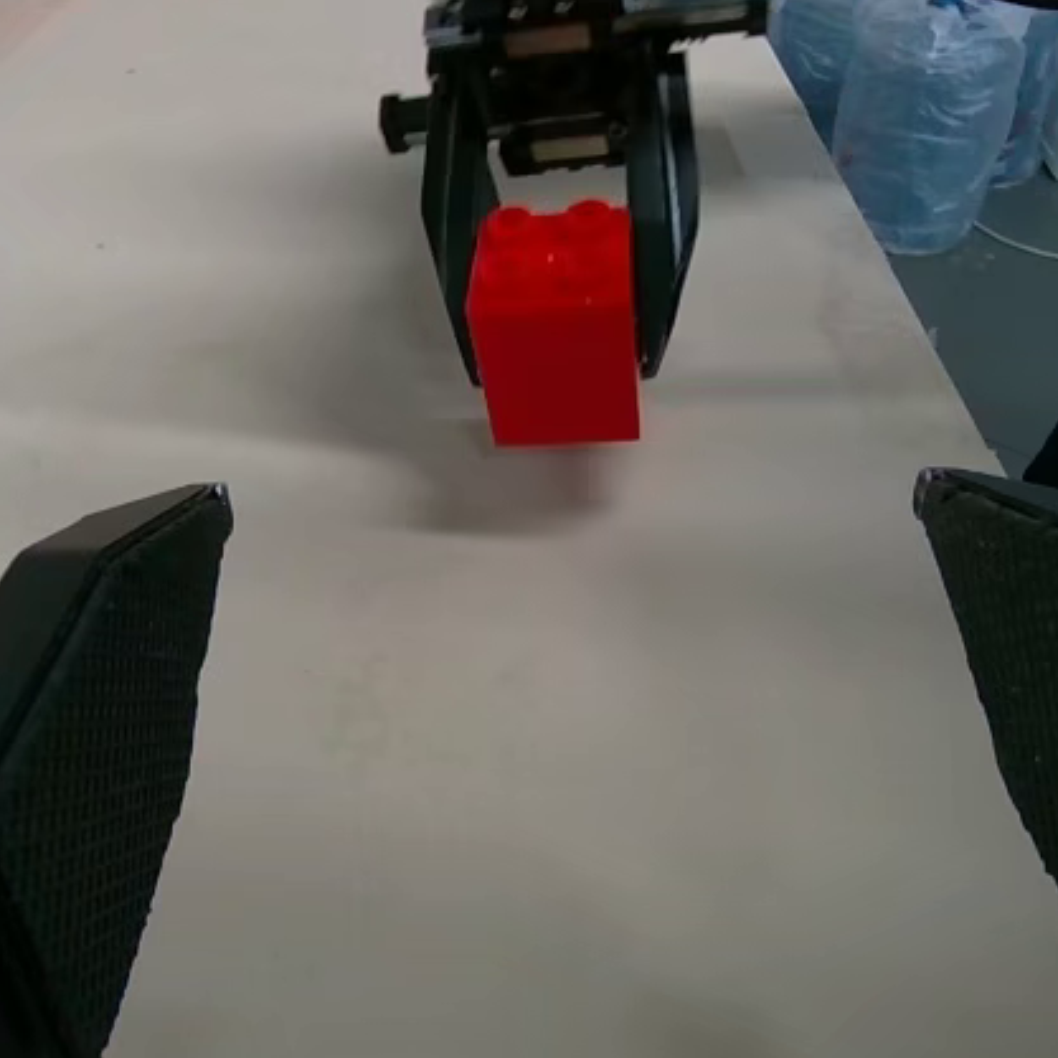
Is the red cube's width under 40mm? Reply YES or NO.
YES
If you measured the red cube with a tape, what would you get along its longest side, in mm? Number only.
45
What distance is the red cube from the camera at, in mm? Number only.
185
